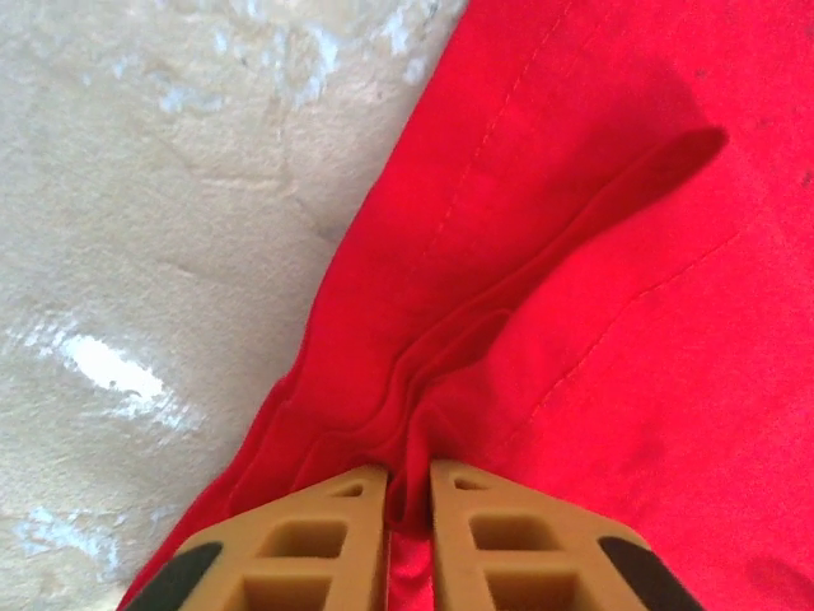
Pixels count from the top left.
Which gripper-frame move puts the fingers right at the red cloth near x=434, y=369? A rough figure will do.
5 mm to the right, 23 mm up and 5 mm forward to get there.

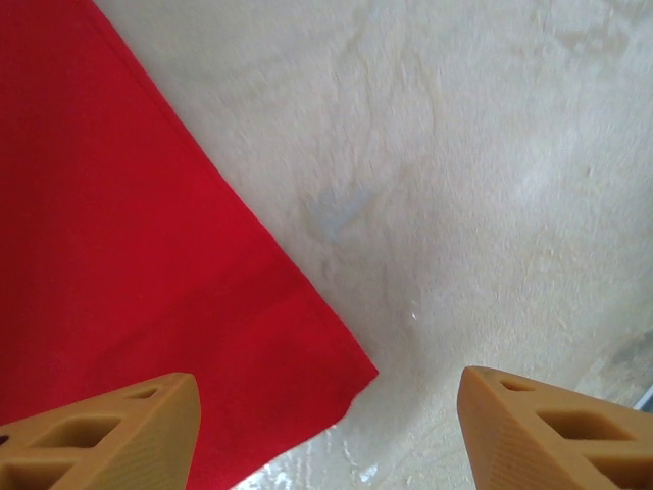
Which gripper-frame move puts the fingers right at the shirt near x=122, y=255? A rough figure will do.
56 mm to the left, 21 mm up and 26 mm forward to get there.

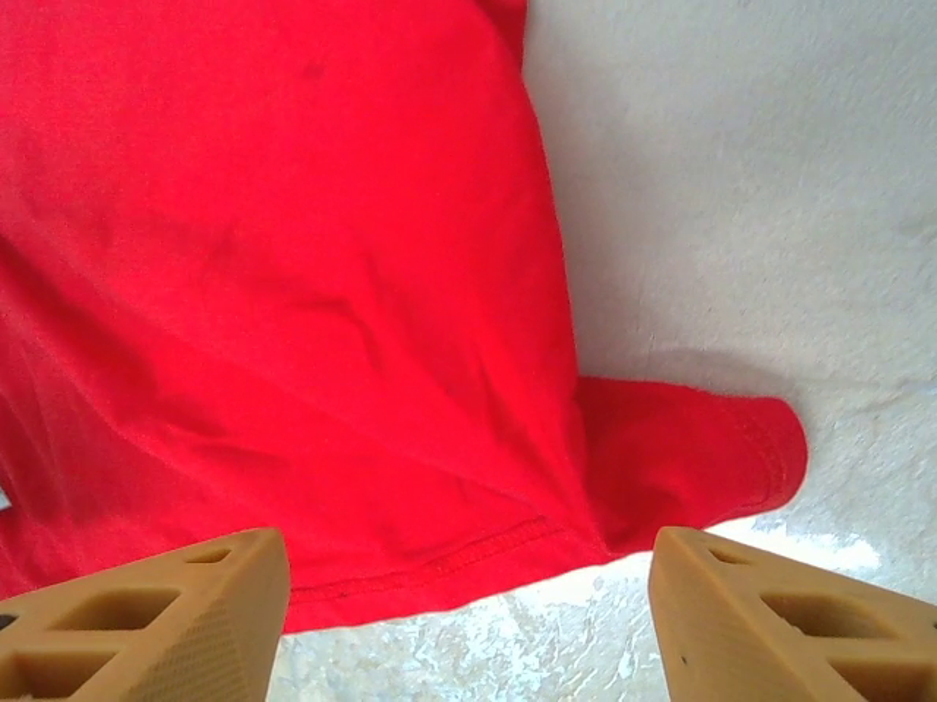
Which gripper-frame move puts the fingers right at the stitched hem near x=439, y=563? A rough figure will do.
11 mm to the left, 98 mm down and 88 mm forward to get there.

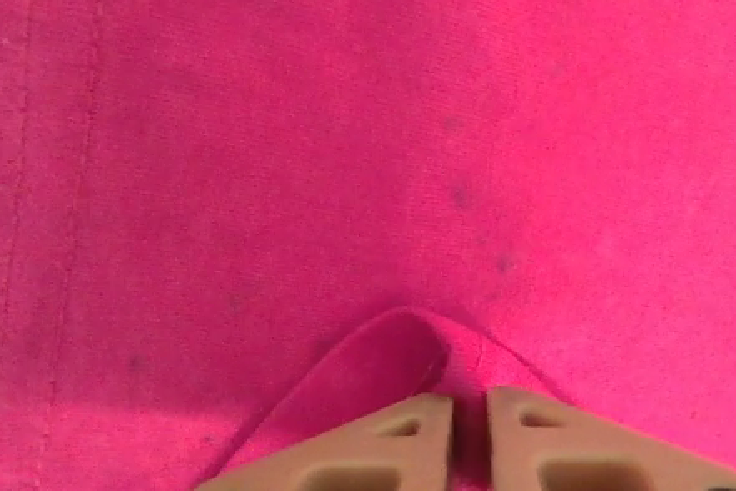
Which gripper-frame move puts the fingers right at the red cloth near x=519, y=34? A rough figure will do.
7 mm to the right, 51 mm up and 19 mm forward to get there.

